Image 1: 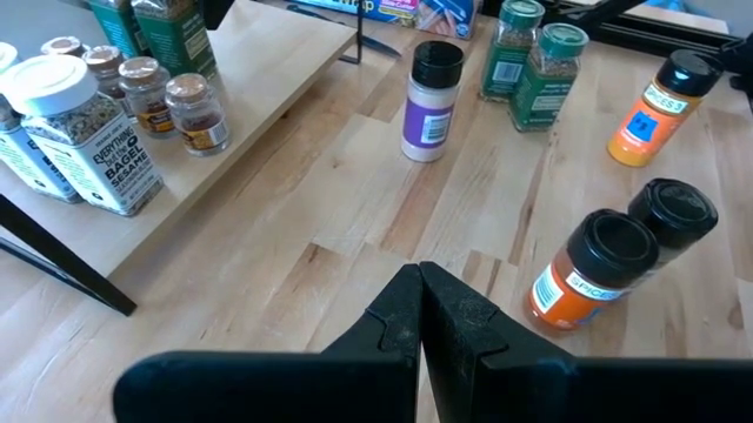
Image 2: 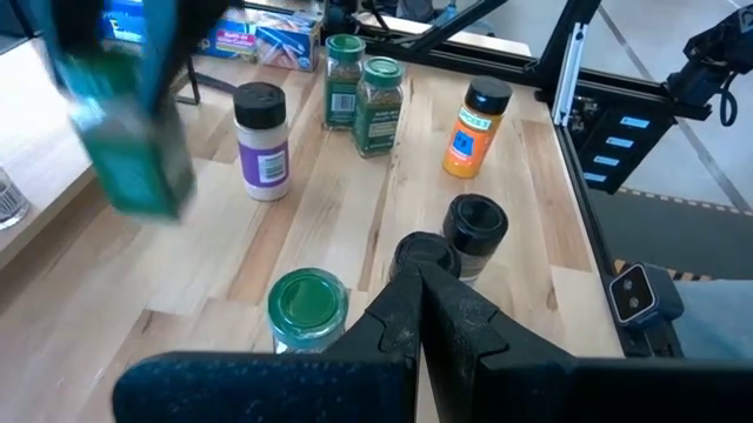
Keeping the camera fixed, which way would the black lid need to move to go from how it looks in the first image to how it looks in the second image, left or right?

left

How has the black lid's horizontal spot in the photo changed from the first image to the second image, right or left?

left

